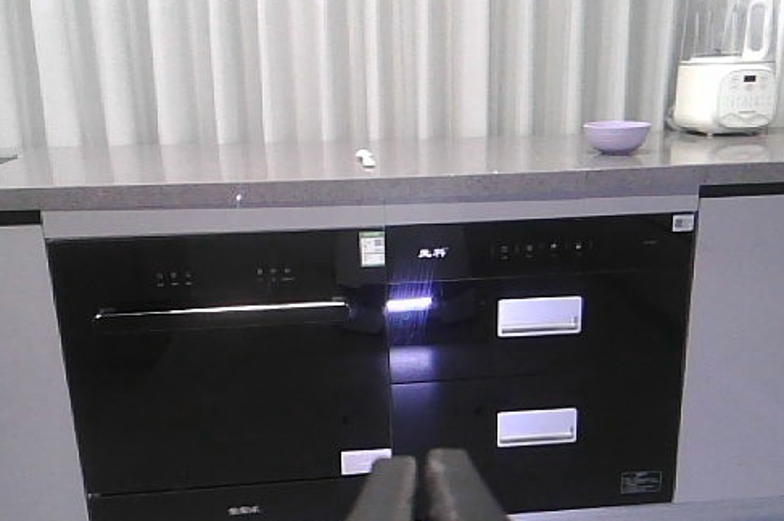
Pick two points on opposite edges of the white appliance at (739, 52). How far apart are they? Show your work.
True size ≈ 21.7 cm
Endpoints: (682, 51), (773, 54)
Size in the image = √((773 - 682)² + (54 - 51)²) = 91 px
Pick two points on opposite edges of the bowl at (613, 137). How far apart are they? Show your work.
True size ≈ 11.0 cm
Endpoints: (586, 137), (644, 137)
Size in the image = 644 - 586 = 58 px
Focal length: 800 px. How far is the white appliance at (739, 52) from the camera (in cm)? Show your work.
Distance from the camera = focal length × true size / size in the image = 800 × 21.7 / 91 = 190.8 cm
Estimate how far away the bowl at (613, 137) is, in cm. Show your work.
Distance from the camera = focal length × true size / size in the image = 800 × 11.0 / 58 = 151.7 cm
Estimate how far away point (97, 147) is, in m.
1.879
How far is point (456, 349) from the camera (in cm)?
151.2
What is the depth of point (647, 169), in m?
1.435
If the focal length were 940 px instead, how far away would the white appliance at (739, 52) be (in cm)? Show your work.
Distance from the camera = focal length × true size / size in the image = 940 × 21.7 / 91 = 224.2 cm
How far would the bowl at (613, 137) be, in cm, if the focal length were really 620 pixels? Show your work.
Distance from the camera = focal length × true size / size in the image = 620 × 11.0 / 58 = 117.6 cm
